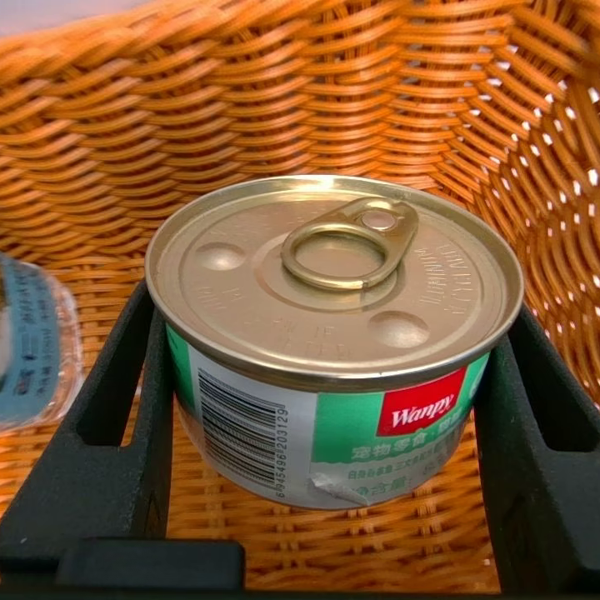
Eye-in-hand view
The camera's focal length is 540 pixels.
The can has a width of 6.7cm.
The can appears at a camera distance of 9.0cm.
